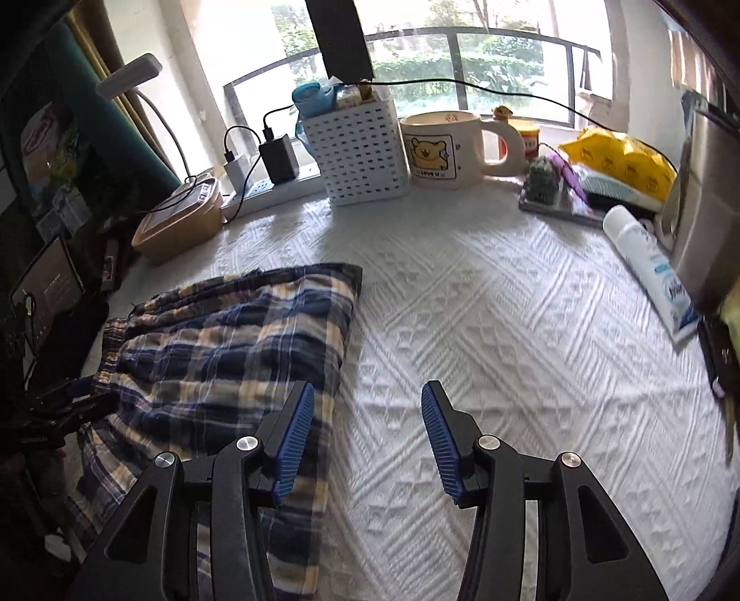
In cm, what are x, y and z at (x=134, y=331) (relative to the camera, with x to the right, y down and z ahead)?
(-20.9, 1.3, 19.2)

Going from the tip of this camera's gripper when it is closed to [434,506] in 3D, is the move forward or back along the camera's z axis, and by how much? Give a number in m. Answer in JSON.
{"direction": "back", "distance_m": 0.020}

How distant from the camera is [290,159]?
1.122ft

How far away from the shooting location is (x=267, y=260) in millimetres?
282

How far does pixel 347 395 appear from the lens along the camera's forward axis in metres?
0.160

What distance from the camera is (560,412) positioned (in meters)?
0.118

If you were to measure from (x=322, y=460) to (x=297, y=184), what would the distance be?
35.4 cm

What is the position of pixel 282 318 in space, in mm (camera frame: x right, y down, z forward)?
(-51, 1, 168)

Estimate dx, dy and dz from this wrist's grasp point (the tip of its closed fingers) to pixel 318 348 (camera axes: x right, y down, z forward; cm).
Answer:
(-2.7, -1.9, 2.0)

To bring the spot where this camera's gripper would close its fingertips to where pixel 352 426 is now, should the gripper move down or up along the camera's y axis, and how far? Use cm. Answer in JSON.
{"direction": "down", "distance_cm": 2.3}

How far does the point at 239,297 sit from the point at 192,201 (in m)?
0.268

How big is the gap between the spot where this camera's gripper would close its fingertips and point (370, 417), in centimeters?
2.6

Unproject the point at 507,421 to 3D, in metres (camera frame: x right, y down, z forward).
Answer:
(0.071, 0.054, 0.125)

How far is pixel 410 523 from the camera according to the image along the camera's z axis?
10.6cm

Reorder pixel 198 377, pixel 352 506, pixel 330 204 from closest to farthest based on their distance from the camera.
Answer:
1. pixel 352 506
2. pixel 198 377
3. pixel 330 204

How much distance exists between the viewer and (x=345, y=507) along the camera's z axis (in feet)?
0.387

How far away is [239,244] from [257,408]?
260 millimetres

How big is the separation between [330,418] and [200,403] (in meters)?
0.074

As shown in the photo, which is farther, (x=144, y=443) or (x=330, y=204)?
(x=330, y=204)

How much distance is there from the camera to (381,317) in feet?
0.631

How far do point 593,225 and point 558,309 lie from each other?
12.4 cm

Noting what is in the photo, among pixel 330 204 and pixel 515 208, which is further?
pixel 330 204

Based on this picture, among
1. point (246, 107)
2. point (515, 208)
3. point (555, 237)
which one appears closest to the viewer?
point (555, 237)

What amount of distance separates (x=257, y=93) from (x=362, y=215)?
1.946 metres

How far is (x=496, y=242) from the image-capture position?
214 millimetres

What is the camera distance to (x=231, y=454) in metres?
0.067
